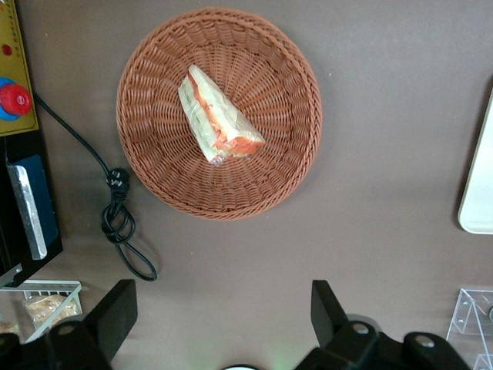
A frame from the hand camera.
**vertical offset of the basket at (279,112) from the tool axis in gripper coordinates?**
4.6 inches up

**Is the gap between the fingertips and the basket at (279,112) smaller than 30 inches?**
yep

